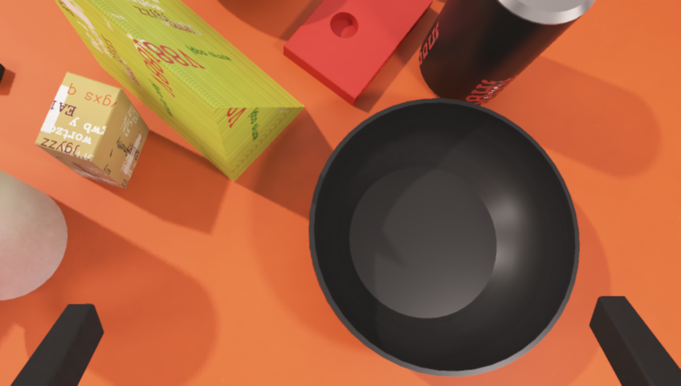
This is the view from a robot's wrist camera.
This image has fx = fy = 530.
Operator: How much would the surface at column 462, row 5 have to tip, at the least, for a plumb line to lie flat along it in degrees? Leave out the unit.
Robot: 0
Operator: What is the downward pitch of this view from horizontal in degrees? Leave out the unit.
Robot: 76
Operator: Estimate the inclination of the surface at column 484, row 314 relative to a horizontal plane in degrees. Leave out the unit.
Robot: 44
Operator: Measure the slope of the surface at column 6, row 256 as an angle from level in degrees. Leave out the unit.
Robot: 90
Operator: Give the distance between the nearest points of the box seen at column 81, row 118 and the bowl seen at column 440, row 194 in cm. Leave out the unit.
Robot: 11
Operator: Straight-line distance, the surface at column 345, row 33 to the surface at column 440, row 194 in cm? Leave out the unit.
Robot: 13
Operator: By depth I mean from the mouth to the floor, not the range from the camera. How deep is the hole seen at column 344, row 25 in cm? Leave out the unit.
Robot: 1
